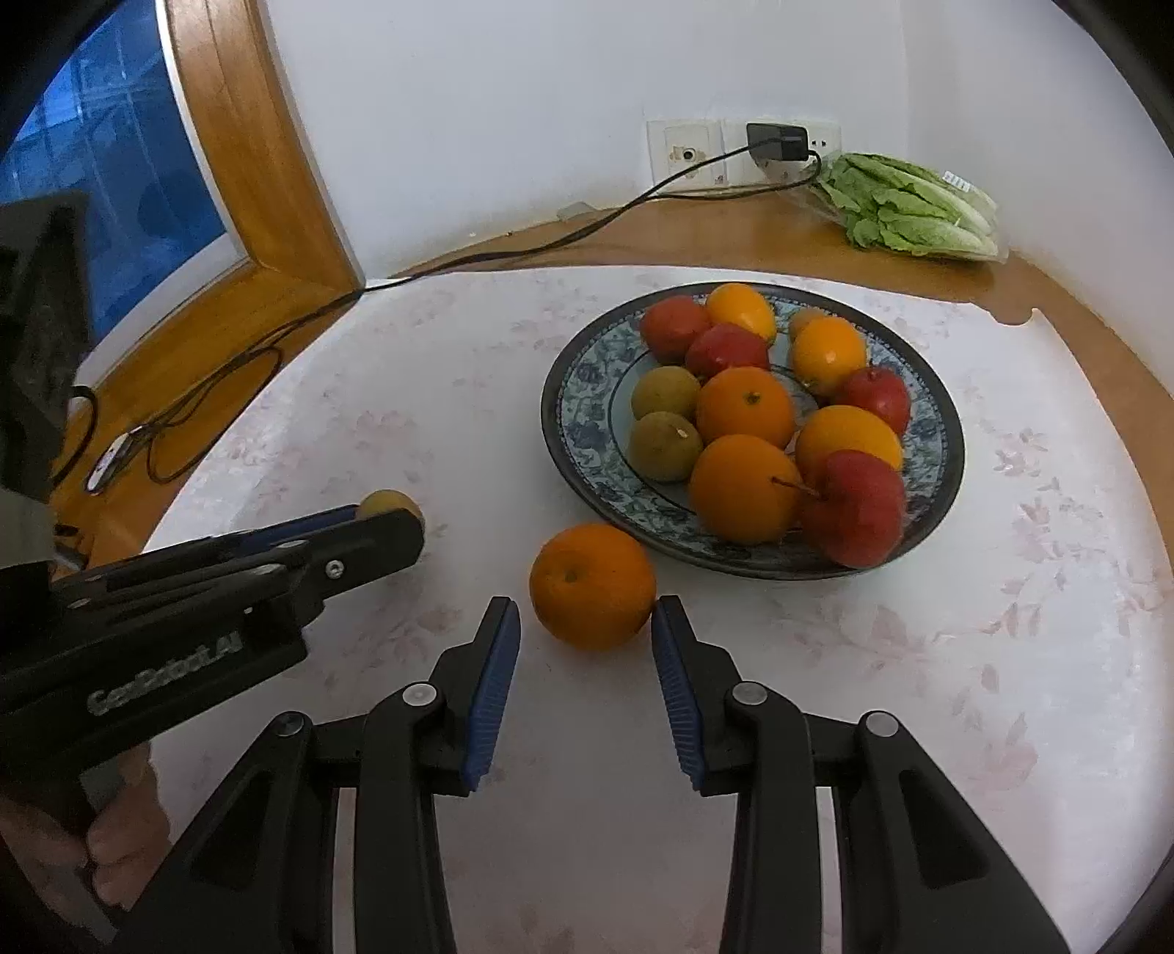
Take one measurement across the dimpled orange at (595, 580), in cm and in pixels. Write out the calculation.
Physical size ≈ 3.3 cm
Edge pixels: (563, 641), (622, 532)
Apparent size = √((622 - 563)² + (641 - 532)²) = 124 px
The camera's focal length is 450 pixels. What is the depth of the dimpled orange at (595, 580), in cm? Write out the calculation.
Distance from the camera = focal length · physical size / apparent size = 450 · 3.3 / 124 = 12.0 cm
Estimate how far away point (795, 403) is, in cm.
17.6
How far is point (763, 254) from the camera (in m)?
0.30
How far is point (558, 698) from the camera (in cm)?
12.3
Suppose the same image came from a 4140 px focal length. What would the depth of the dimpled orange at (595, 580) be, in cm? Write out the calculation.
Distance from the camera = focal length · physical size / apparent size = 4140 · 3.3 / 124 = 110.2 cm
